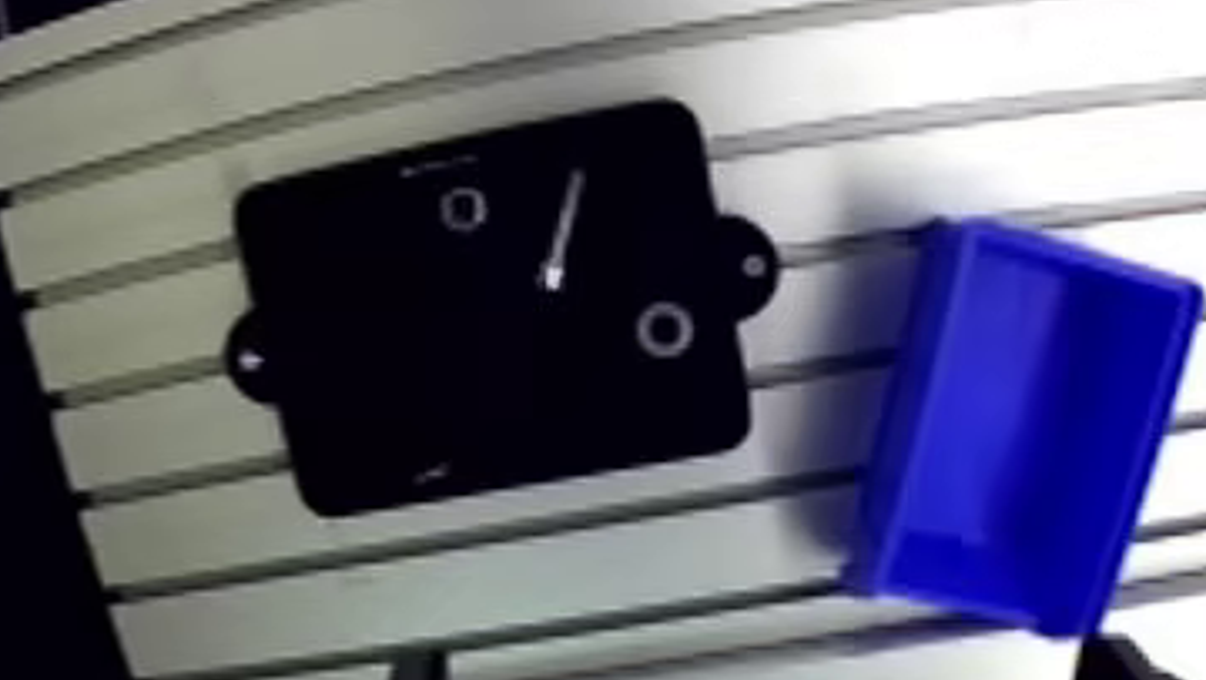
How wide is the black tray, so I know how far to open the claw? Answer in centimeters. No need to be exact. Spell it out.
Fifteen centimetres
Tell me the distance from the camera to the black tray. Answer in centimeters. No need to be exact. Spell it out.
Fifty-five centimetres
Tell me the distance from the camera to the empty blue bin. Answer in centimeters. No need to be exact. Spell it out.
Fifty-four centimetres
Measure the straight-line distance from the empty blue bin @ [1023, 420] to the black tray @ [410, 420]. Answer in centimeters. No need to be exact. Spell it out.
Twenty-seven centimetres
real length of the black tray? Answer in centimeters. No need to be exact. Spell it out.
Twenty-four centimetres
